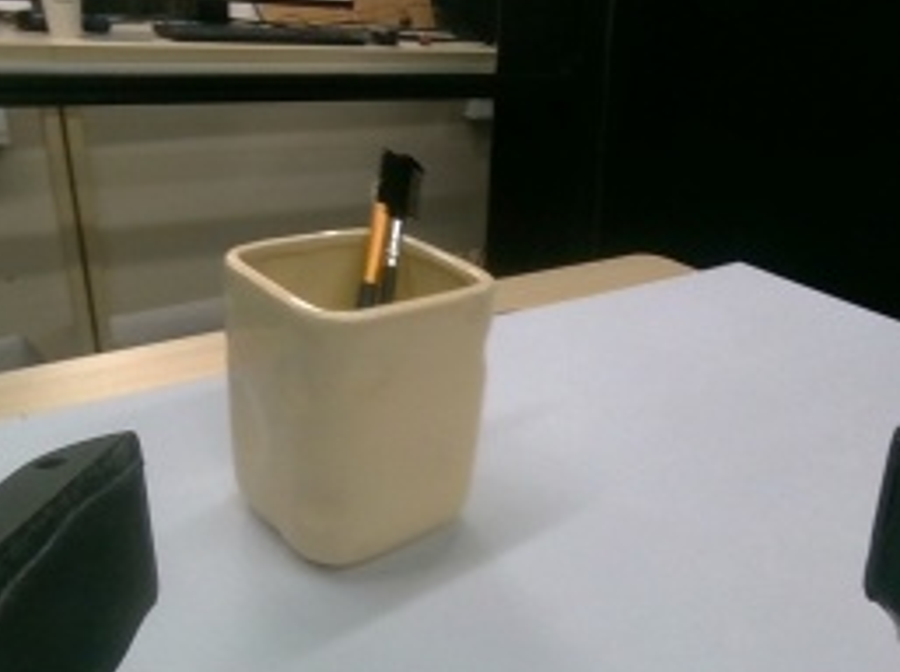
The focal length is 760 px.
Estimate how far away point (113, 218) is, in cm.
140.4
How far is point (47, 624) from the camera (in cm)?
6.8
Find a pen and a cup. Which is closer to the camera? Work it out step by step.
Pen: at (400, 173), depth ≈ 31.5 cm
Cup: at (355, 383), depth ≈ 25.1 cm
Compare the depths: 25.1 < 31.5
Closer to the camera: cup
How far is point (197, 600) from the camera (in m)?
0.28
